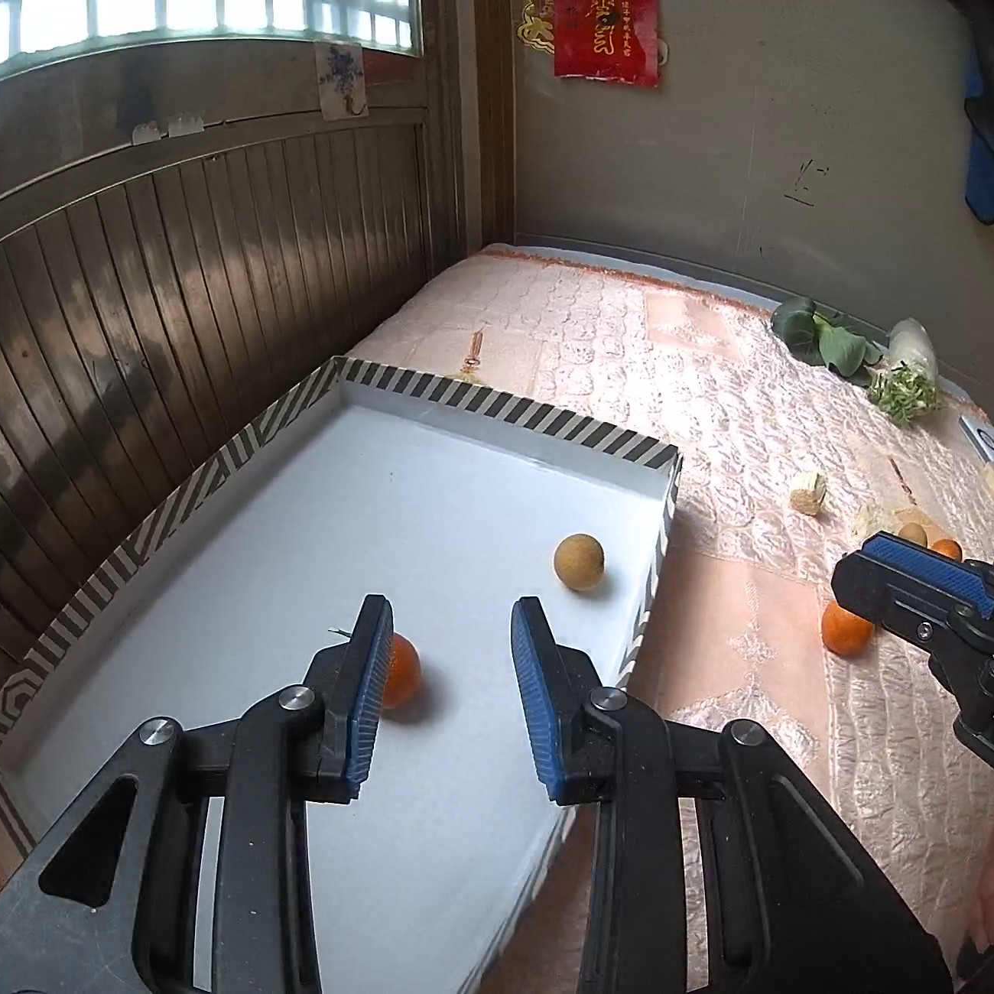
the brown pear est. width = 2 centimeters
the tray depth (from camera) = 26 centimeters
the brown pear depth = 20 centimeters
